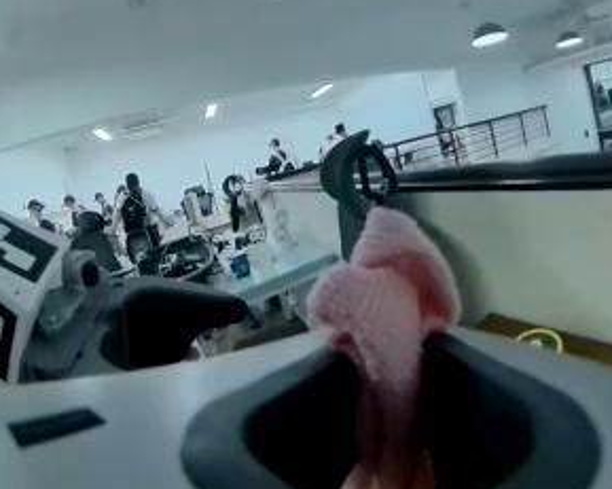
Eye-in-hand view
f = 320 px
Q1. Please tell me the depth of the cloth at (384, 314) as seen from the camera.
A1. Depth: 3.5in.

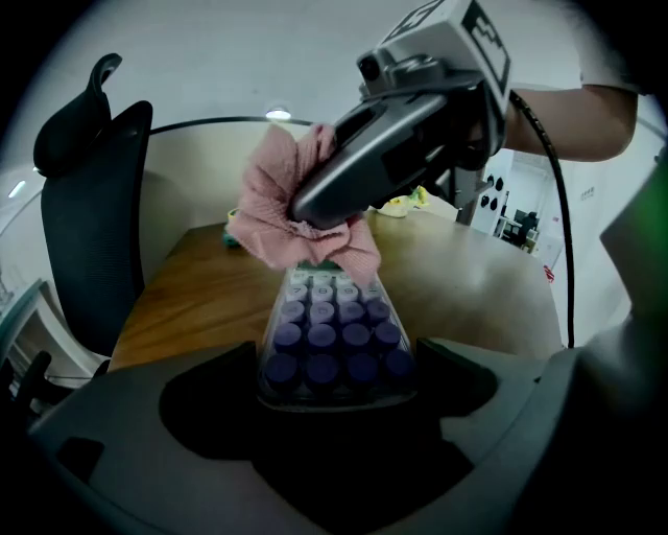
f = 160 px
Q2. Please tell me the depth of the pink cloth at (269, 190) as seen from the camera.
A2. Depth: 3.5in.

